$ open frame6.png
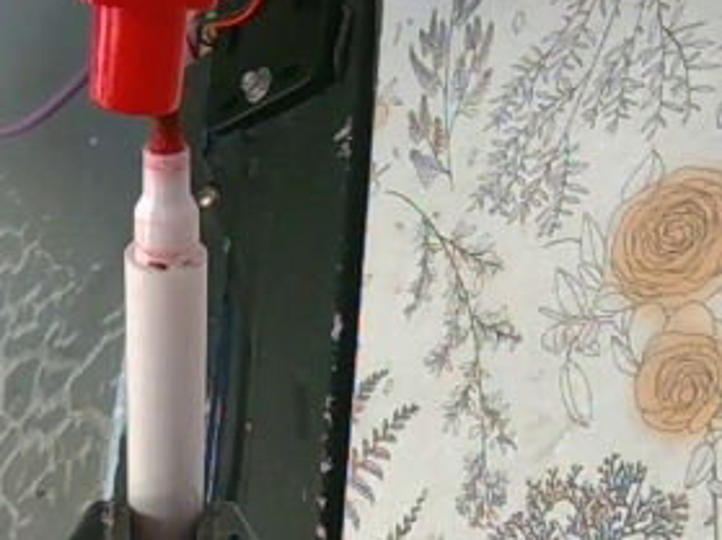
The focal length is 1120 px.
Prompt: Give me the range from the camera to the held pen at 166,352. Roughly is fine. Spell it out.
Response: Thirteen centimetres.

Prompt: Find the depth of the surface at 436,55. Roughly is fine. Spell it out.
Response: Forty-one centimetres.

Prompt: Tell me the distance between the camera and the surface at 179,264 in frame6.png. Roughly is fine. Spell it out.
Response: Twelve centimetres.

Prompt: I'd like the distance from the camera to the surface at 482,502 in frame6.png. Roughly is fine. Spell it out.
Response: Thirty-three centimetres.

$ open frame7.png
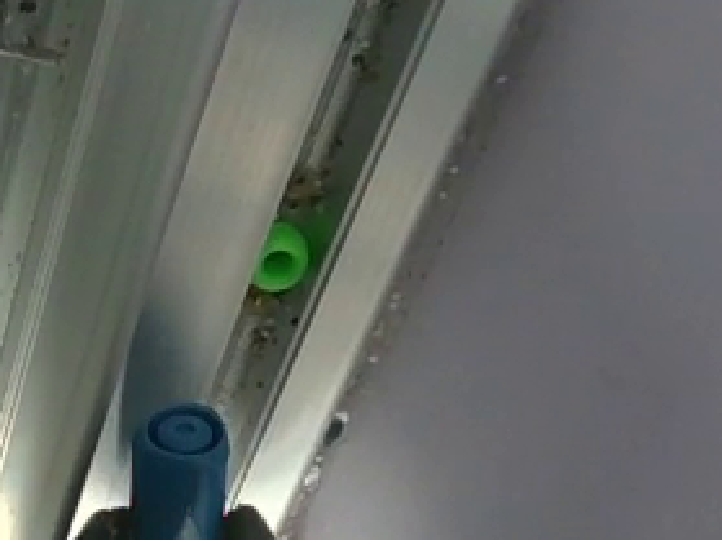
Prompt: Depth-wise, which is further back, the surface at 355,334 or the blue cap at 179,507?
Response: The surface at 355,334.

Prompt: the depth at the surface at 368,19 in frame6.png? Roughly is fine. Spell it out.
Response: Forty-five centimetres.

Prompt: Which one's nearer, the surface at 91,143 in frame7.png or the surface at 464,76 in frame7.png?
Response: The surface at 91,143 in frame7.png.

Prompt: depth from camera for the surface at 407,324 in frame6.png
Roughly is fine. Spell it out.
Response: Thirty-seven centimetres.

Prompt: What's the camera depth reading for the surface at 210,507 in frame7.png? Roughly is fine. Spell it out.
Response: Thirteen centimetres.

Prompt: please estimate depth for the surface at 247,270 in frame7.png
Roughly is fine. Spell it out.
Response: Fourteen centimetres.

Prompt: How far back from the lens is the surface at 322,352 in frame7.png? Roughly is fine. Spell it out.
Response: Fifteen centimetres.

